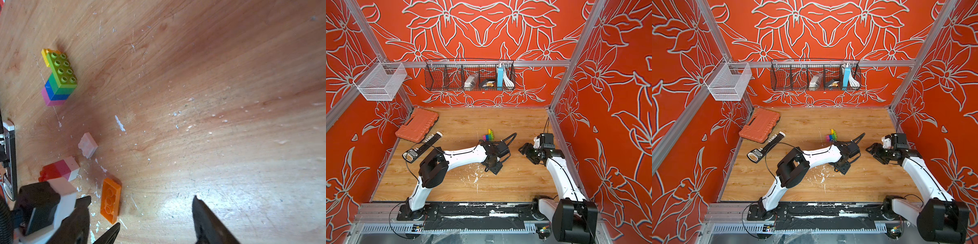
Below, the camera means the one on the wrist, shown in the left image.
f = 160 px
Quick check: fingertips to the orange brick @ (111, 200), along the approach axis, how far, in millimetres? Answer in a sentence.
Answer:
Only counting the approach direction, the orange brick @ (111, 200) is forward of the fingertip plane by 116 mm.
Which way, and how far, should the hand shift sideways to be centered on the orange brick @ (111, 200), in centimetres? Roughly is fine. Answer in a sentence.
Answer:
For the fingers to line up with the orange brick @ (111, 200), the hand should shift 5 cm to the left.
